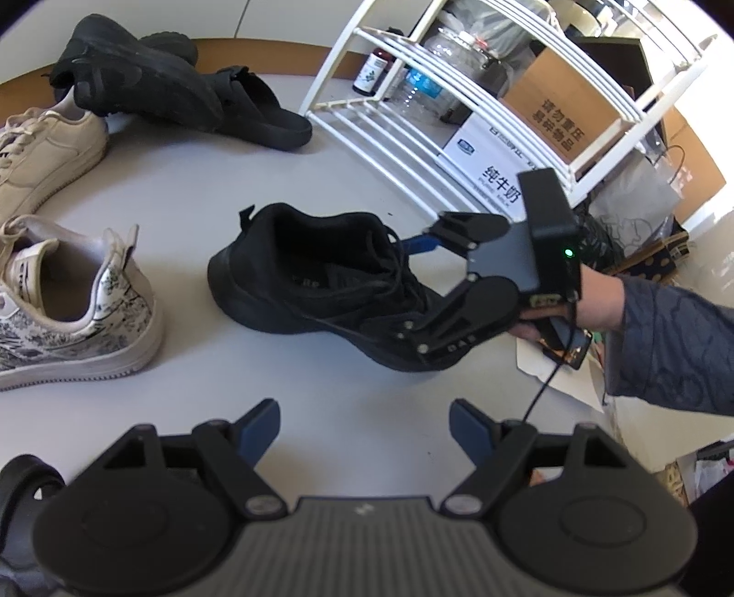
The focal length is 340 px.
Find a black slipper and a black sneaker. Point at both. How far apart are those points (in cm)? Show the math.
Black slipper: pixel (256, 117), depth: about 40.9 cm
Black sneaker: pixel (345, 295), depth: about 26.2 cm
Difference in the image plane: about 31.1 cm
Depth difference = 40.9 - 26.2 = 14.7 cm
Straight-line distance = sqrt(difference in the image plane^2 + depth difference^2) = sqrt(31.1^2 + 14.7^2) = 34.4 cm
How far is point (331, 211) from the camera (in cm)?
45.2
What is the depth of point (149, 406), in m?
0.24
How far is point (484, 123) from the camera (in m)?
0.56
